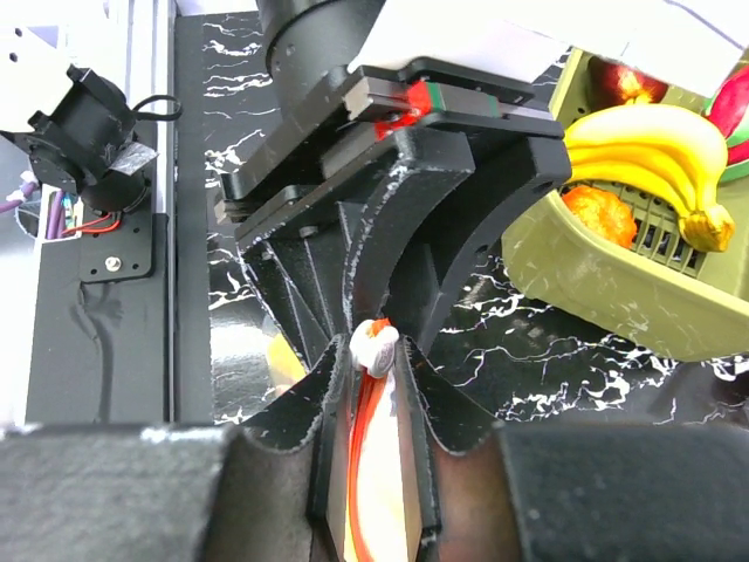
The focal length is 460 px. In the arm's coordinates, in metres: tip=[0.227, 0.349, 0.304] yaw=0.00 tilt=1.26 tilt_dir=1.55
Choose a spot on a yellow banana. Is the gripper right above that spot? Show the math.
Yellow banana: pixel (672, 129)
Going straight down, the gripper lands at: (373, 345)
Error right in the picture ≈ 0.265 m
Error up in the picture ≈ 0.230 m
Picture right, in the arm's axes = (cos(yaw), sin(yaw)) = (cos(0.00), sin(0.00)) = (1.000, 0.000)
Picture up, in the arm's axes = (-sin(yaw), cos(yaw)) = (0.000, 1.000)
Move = error right · picture right + error up · picture up = 0.265 · (1.000, 0.000) + 0.230 · (0.000, 1.000) = (0.265, 0.230) m
Target = tip + move = (0.227, 0.349) + (0.265, 0.230) = (0.492, 0.579) m
Distance to move = √(0.265² + 0.230²) = 0.351 m
Lined up (within 0.02 m)? 0.351 ≥ 0.02, so no
